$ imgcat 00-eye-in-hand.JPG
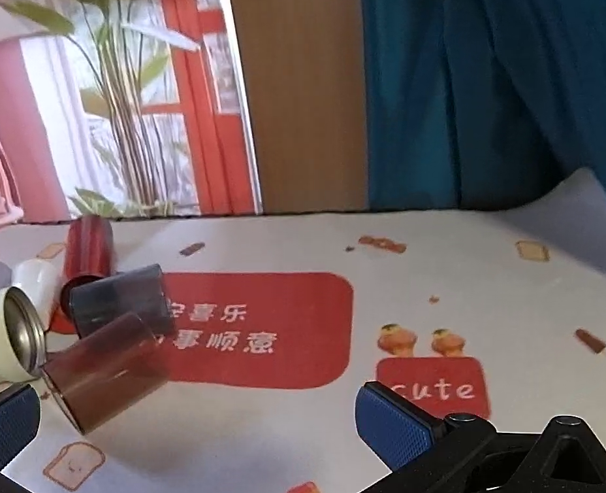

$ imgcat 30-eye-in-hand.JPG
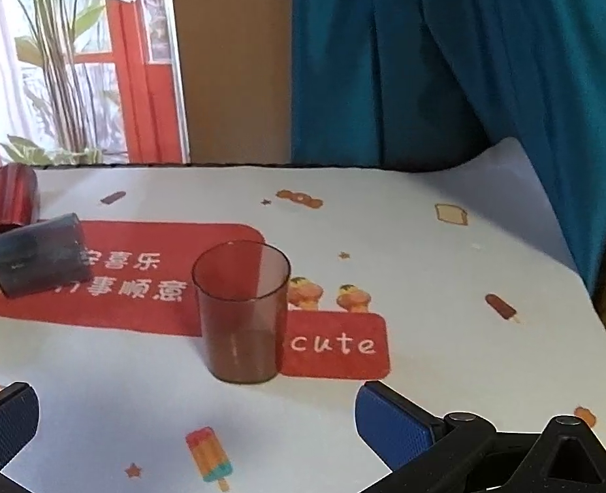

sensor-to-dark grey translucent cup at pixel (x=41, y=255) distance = 0.410 m.
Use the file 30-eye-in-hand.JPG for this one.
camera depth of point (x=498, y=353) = 0.398 m.
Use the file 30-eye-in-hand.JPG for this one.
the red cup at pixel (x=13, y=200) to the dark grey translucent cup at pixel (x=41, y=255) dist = 0.130 m.
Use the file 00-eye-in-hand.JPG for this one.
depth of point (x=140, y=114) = 0.831 m.
